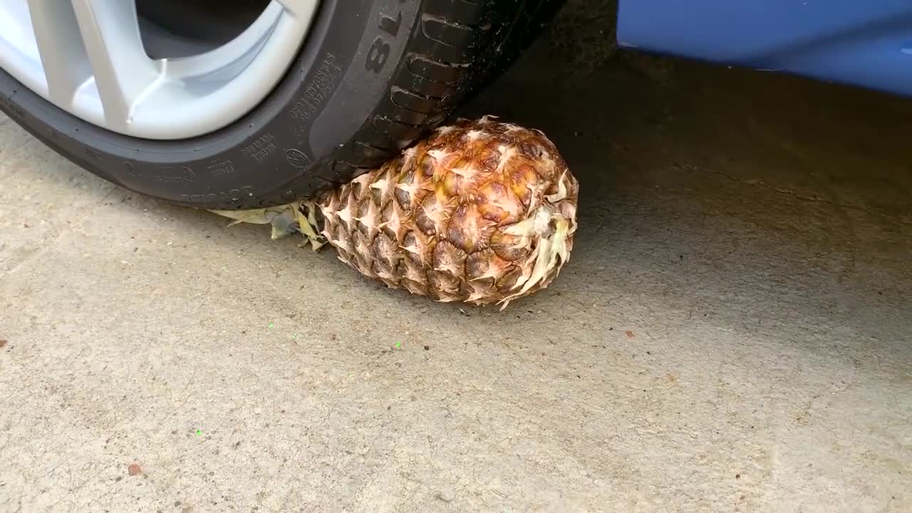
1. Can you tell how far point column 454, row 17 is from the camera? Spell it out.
Forty-nine centimetres
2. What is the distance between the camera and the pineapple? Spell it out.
Fifty-five centimetres
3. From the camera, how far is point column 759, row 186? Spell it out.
Seventy-two centimetres
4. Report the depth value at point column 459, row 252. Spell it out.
Fifty-six centimetres
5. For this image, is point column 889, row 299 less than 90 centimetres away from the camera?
Yes
